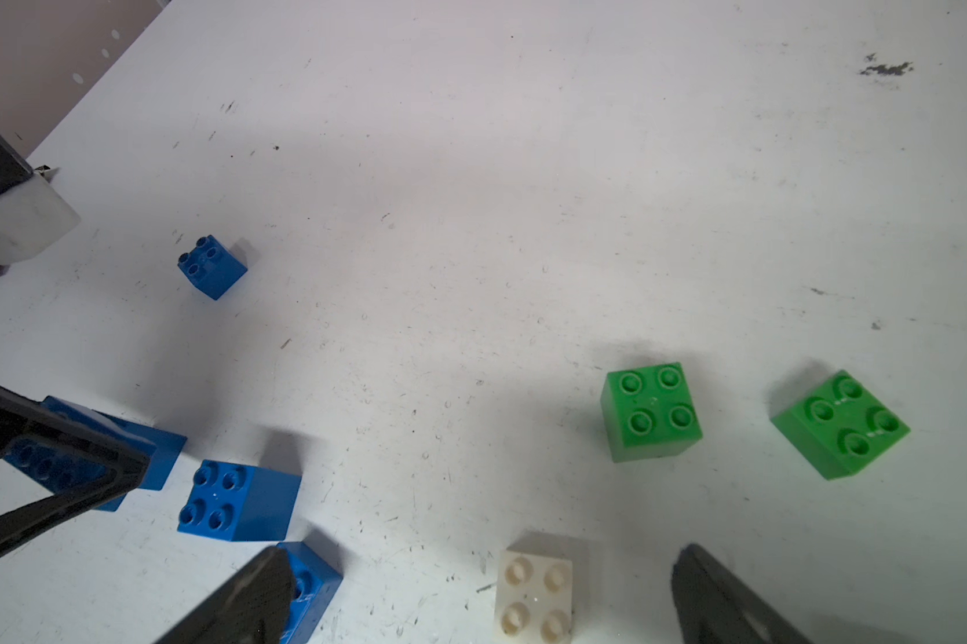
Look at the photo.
Operator: From the wrist camera's point of view, how high or low is the white brick near 535,593 relative to the gripper's aim?
Robot: In the wrist camera image, the vertical offset of the white brick near 535,593 from the gripper's pointing line is 2.8 inches down.
Operator: In order to align with the white brick near 535,593, should the arm translate left or right?
Robot: Relative to the gripper, the white brick near 535,593 is on the right.
Operator: How far should I advance the hand so its fingertips are level with the white brick near 535,593?
Robot: Counting only the direction the gripper points, the white brick near 535,593 is ahead of the jaw tips by 1.6 inches.
